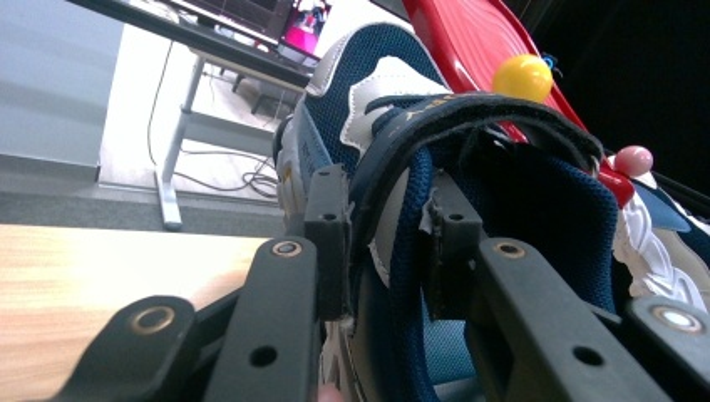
Checking: how far is pixel (x=41, y=216) from my camera right now?
Options: 9.4 ft | 4.0 ft | 14.3 ft | 6.2 ft
4.0 ft

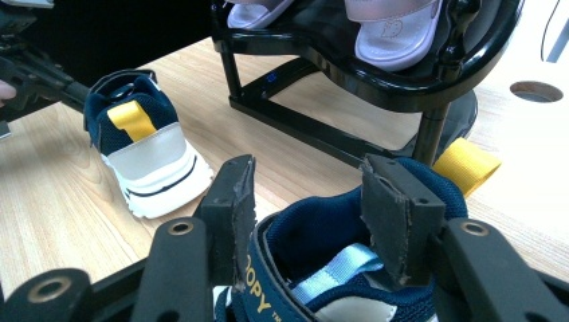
Checking: how far is pixel (x=117, y=136) from my camera right now?
Options: 0.8 ft | 0.4 ft
0.8 ft

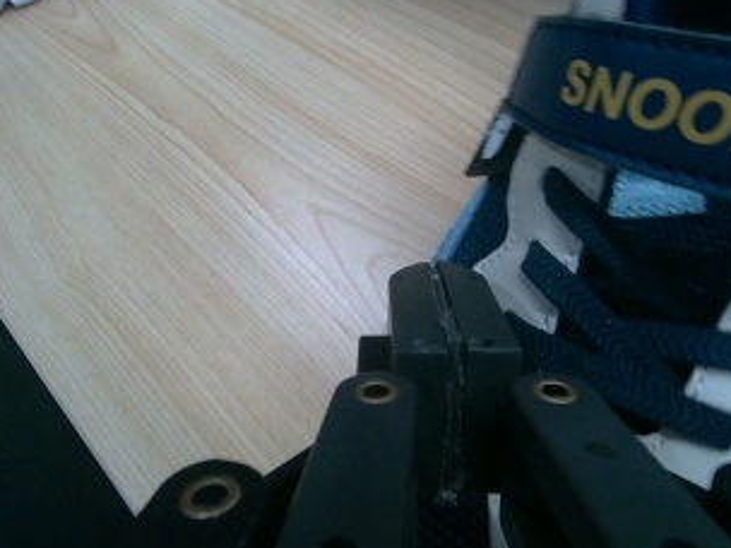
Checking: how far is pixel (x=265, y=376) from my camera right now?
Options: 0.5 ft | 1.1 ft
0.5 ft

